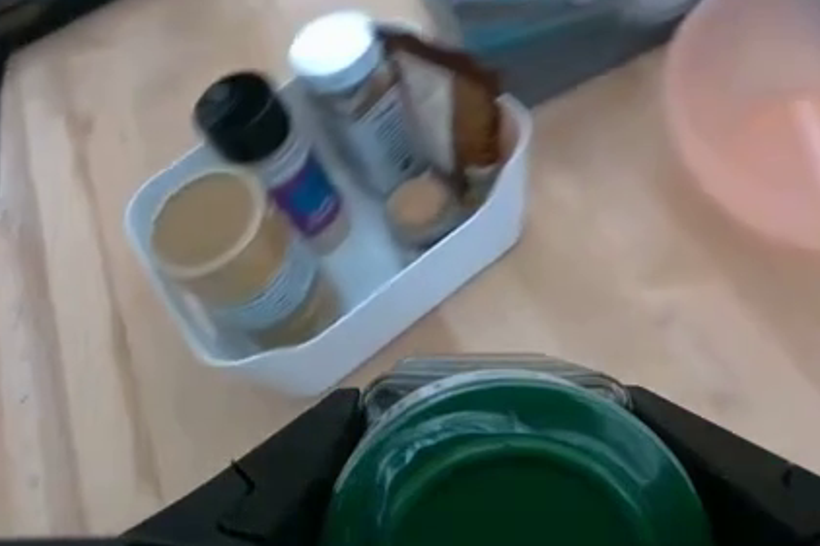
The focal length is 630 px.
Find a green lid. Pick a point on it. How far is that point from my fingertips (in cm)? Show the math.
Where the fingertips would meet: pixel (484, 412), depth ≈ 10.9 cm
Green lid: pixel (510, 515), depth ≈ 6.8 cm
Ahead = object depth − fingertip depth = 6.8 − 10.9 = -4.1 cm
Right of the fingertips ≈ -0.1 cm
Down from the fingertips ≈ 0.4 cm
Straight-line distance = √(ahead² + right² + down²) = √((-4.1)² + (-0.1)² + 0.4²) = 4.1 cm
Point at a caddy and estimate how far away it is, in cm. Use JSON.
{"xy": [335, 243], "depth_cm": 39.4}
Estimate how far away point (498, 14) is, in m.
0.404
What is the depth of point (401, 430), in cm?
7.3
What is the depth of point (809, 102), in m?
0.362
